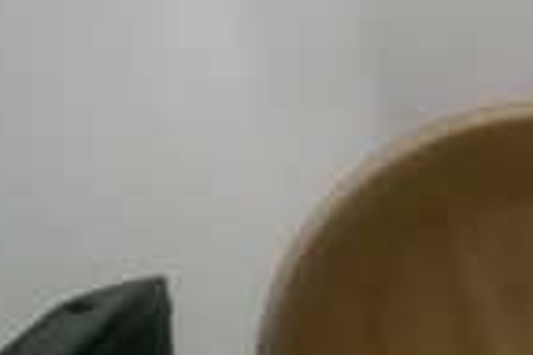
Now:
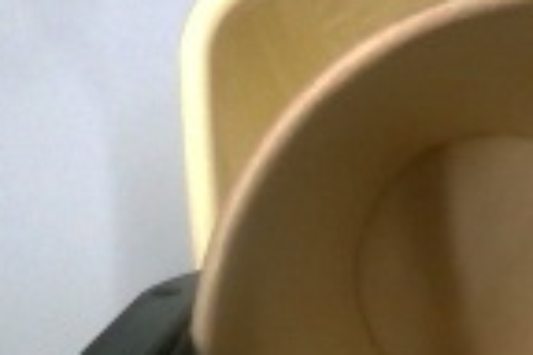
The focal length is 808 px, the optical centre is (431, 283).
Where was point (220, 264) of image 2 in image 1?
moved
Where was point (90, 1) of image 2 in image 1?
out of view
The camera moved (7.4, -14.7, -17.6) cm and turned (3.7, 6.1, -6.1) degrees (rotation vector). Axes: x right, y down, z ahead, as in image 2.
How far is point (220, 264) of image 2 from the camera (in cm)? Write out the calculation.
Same point in image 1: it moved, so can't triangulate
Estimated depth ≈ 7.5 cm
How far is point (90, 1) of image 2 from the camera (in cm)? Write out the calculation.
Same point in image 1: out of view, so can't triangulate
Estimated depth ≈ 34.5 cm
